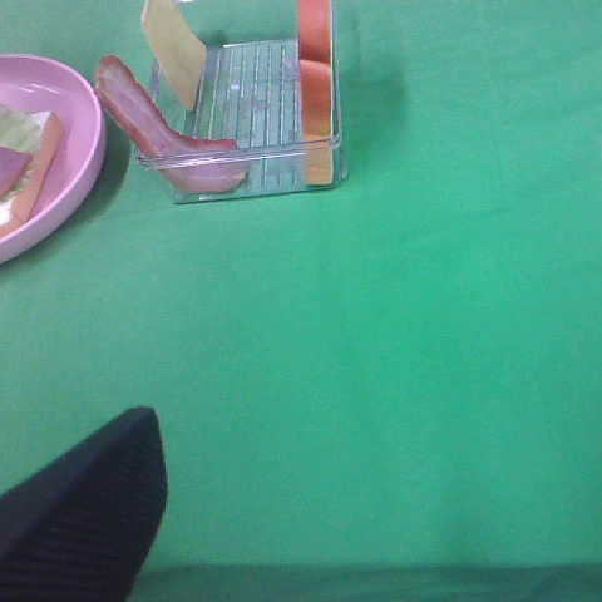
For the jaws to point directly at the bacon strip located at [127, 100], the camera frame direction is up.
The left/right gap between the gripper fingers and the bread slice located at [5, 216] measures 24 cm to the left.
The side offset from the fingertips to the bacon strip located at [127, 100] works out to 15 cm to the left.
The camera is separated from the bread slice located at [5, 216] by 41 cm.
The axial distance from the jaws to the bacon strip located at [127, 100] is 30 cm.
